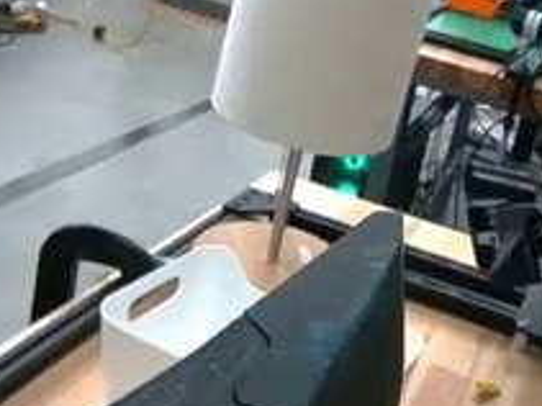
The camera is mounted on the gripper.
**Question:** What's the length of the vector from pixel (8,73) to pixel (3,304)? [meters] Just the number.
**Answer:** 1.81

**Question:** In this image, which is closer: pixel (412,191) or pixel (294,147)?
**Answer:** pixel (294,147)

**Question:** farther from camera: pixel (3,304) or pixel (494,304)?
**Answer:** pixel (3,304)

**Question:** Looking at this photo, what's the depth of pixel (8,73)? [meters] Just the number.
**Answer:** 3.85

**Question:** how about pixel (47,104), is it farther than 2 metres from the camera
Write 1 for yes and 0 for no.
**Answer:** 1

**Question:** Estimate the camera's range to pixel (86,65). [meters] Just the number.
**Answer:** 4.08

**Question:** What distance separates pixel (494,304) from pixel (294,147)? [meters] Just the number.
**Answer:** 0.28

